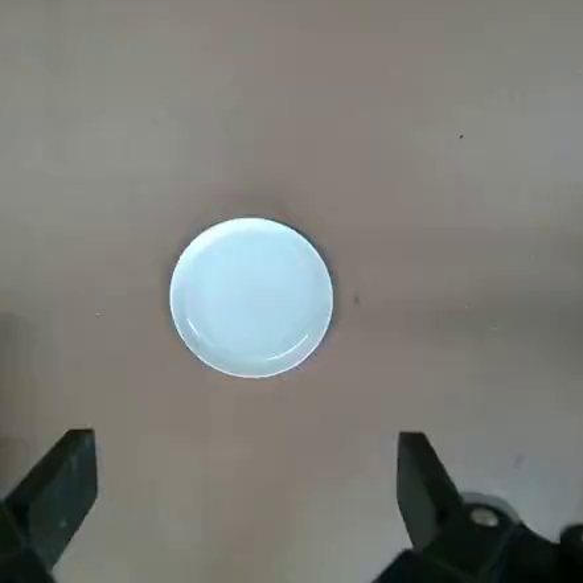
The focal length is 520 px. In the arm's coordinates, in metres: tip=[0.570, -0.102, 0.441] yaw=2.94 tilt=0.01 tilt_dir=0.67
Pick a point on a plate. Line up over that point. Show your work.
Plate: at (250, 288)
Spot straight below the gripper: (279, 266)
Offset right in the image ≈ -0.032 m
Offset up in the image ≈ -0.026 m
Image right, in the arm's axes = (cos(yaw), sin(yaw)) = (cos(2.94), sin(2.94)) = (-0.980, 0.200)
Image up, in the arm's axes = (-sin(yaw), cos(yaw)) = (-0.200, -0.980)
Move = offset right * image right + offset up * image up = -0.032 * (-0.980, 0.200) + (-0.026) * (-0.200, -0.980) = (0.037, 0.019) m
Target = tip + move = (0.570, -0.102) + (0.037, 0.019) = (0.607, -0.083) m
Distance to move = sqrt(0.037^2 + 0.019^2) = 0.042 m
Lined up to begin with (within 0.02 m)? 0.042 >= 0.02, so no
